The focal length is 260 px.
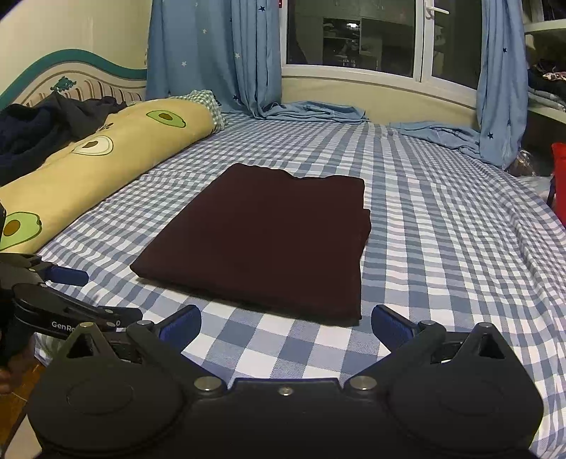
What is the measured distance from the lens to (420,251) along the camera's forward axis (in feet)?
1.242

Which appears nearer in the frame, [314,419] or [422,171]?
[314,419]

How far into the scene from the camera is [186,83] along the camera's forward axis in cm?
137.7

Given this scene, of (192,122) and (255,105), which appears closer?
(192,122)

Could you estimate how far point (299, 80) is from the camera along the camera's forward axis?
4.262ft

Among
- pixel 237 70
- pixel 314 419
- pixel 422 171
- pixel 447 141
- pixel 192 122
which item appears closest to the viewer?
pixel 314 419

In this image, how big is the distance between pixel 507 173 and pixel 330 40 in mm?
1217

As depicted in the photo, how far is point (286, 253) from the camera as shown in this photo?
31.0 cm

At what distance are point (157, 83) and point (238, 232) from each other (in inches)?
66.11

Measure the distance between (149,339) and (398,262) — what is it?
35.1cm

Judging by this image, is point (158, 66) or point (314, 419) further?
point (158, 66)

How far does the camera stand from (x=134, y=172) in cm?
60.4

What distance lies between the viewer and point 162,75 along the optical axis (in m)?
1.351

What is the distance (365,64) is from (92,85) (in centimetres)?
157.6

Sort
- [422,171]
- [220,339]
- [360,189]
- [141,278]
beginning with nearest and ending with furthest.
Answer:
[220,339] → [141,278] → [360,189] → [422,171]

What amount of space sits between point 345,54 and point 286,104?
19.80 inches

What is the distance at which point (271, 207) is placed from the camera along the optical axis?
40.2 cm

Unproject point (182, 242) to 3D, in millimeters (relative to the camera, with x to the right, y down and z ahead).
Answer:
(-136, 0, 324)

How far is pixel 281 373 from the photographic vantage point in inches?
8.68

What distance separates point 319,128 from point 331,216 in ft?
2.935

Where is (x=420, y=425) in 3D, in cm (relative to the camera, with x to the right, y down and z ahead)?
(2.7, 3.6, 3.8)

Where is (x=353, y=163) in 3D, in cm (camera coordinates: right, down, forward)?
(19.0, -22.6, 70.8)

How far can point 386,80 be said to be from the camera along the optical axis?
1180 millimetres
